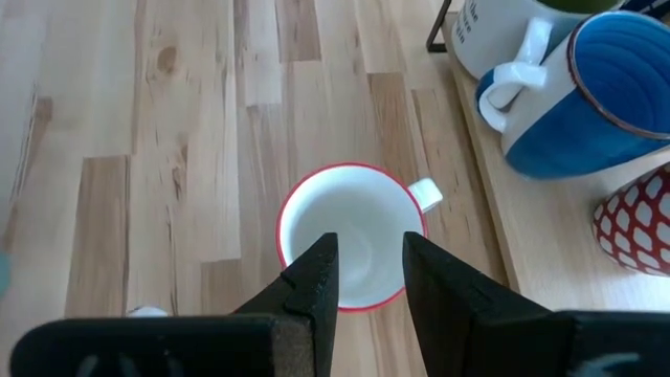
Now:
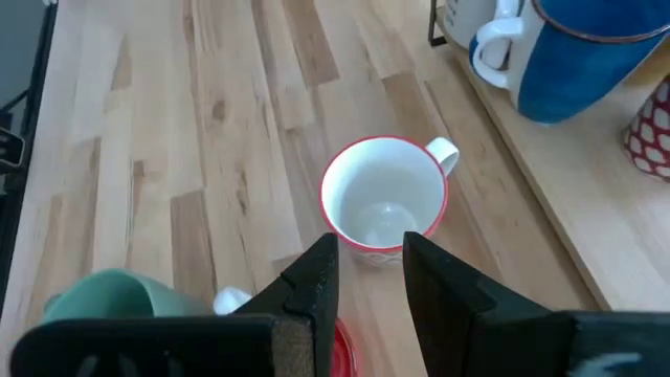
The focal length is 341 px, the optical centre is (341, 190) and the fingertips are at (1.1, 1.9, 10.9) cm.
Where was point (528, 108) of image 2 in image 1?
[516, 158]
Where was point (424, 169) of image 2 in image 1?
[402, 209]
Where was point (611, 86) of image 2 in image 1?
[606, 167]
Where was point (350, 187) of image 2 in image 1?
[314, 204]
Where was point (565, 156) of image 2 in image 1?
[538, 216]
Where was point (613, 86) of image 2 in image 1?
[607, 167]
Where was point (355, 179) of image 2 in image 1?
[323, 197]
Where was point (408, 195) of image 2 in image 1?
[374, 227]
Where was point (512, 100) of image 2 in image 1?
[503, 145]
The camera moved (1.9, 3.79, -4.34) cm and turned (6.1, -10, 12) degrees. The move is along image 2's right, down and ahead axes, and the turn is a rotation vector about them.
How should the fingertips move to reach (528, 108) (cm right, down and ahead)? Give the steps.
In image 1: (516, 158)
Lens distortion: small
Without the rotation = (516, 158) rotated by (-6.1, 10, -12) degrees = (588, 147)
Shift in x = 588 - 528 = 60 px
Pixels from centre = 588 - 341 = 247 px
Depth = (focal length * move right - pixels from centre * move ahead) / shift = (341 * 1.9 - 247 * (-4.34)) / 60 = (647.9 - (-1071.98)) / 60 = 1719.88 / 60 = 28.7 cm
Right of the camera ≈ 15.9 cm
Down from the camera ≈ -7.0 cm
From the fingertips = (right, down, depth) - fingertips = (15.9, -7.0, 28.7) - (1.1, 1.9, 10.9) = (14.8, -8.9, 17.8) cm
Would closing now pinch that exact spot? no
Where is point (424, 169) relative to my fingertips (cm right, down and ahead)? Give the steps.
In image 1: (402, 209)
Lens distortion: small
Without the rotation = (402, 209) rotated by (-6.1, 10, -12) degrees = (473, 227)
Shift in y = 227 - 169 = 58 px
Pixels from centre = 227 - 190 = 37 px
Depth = (focal length * move down - pixels from centre * move ahead) / shift = (341 * 3.79 - 37 * (-4.34)) / 58 = (1292.39 - (-160.58)) / 58 = 1452.97 / 58 = 25.1 cm
Right of the camera = (x - centre x) * depth / focal length = (424 - 341) * 25.1 / 341 = 6.1 cm
Down from the camera = (y - centre y) * depth / focal length = (169 - 190) * 25.1 / 341 = -1.5 cm
From the fingertips = (right, down, depth) - fingertips = (6.1, -1.5, 25.1) - (1.1, 1.9, 10.9) = (5.0, -3.4, 14.2) cm
Would closing now pinch that exact spot? no
